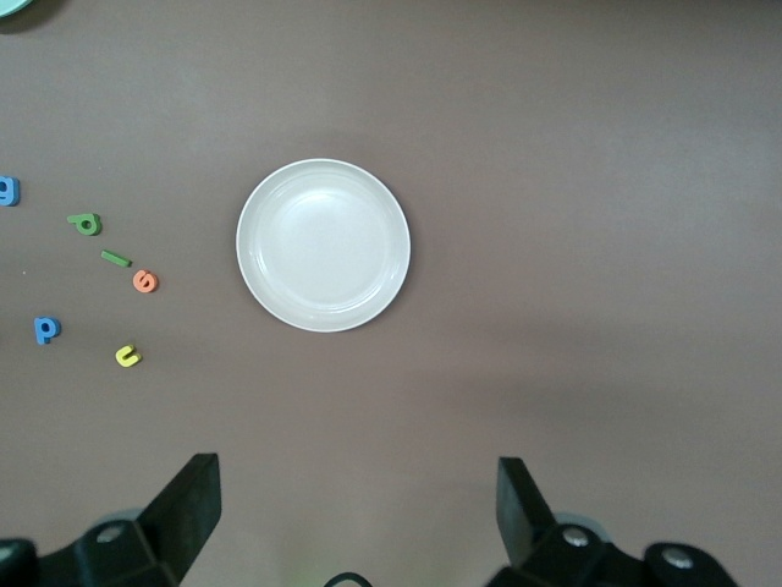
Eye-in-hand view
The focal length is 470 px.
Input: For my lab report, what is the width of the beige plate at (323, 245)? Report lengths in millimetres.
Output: 203 mm
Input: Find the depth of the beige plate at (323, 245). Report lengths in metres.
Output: 0.559 m
